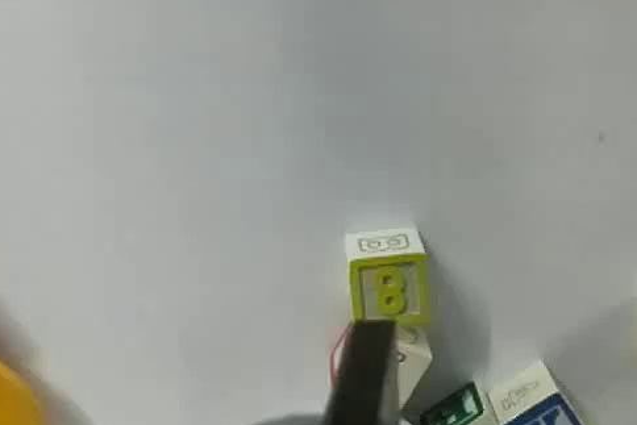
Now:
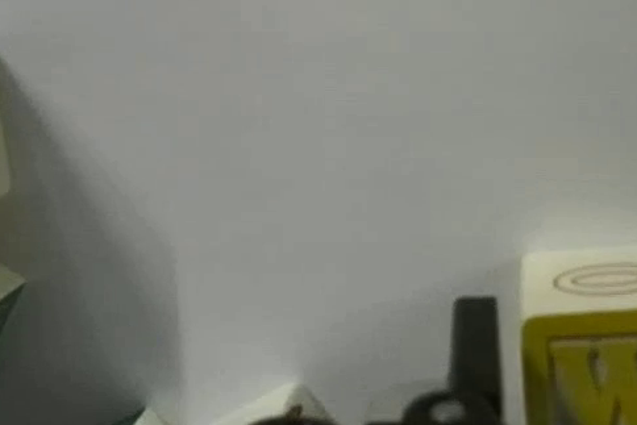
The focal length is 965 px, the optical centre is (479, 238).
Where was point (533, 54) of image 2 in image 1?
out of view
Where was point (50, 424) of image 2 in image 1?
[424, 395]
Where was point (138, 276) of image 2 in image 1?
[471, 321]
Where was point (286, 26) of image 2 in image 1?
[544, 210]
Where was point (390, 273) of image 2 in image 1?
[583, 307]
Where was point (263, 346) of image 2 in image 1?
[526, 346]
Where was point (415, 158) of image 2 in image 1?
[595, 258]
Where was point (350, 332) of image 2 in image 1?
[565, 334]
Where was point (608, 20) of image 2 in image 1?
out of view
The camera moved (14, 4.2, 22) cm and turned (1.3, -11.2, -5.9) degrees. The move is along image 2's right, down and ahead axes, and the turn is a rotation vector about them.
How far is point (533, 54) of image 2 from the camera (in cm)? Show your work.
In image 1: out of view, so can't triangulate
Depth by eye ≈ 16.9 cm
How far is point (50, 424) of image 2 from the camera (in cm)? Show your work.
In image 1: (424, 395)
Lens distortion: small
With the camera's turn undone = (424, 395) rotated by (-1.3, 11.2, 5.9) degrees = (596, 422)
Shift in x = 596 - 50 = 546 px
Pixels from centre = 596 - 479 = 117 px
Depth = (focal length * move right - pixels from centre * move ahead) / shift = (965 * 14 - 117 * 22) / 546 = (13510 - 2574) / 546 = 10936 / 546 = 20.0 cm
